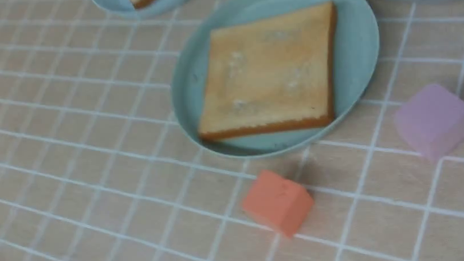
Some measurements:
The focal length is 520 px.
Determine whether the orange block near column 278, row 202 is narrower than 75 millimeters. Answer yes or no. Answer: yes
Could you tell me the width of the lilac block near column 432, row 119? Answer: Looks like 46 millimeters.
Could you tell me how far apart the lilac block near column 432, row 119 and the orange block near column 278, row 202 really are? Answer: 117 millimeters
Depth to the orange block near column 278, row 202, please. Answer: Roughly 381 millimeters from the viewpoint.
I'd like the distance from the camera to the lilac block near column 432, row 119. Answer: It's about 352 millimeters away.
